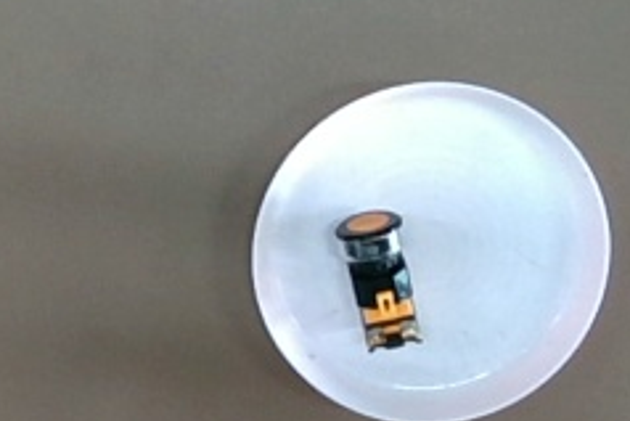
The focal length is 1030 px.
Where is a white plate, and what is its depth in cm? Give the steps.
Position in the image: (493, 194)
Edge pixels: (306, 377), (555, 128)
Size in the image = √((555 - 306)² + (377 - 128)²) = 352 px
True size ≈ 18.5 cm
Distance = focal length × true size / size in the image = 1030 × 18.5 / 352 = 54.1 cm
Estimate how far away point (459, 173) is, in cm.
53.9
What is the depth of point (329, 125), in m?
0.53
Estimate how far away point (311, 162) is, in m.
0.54
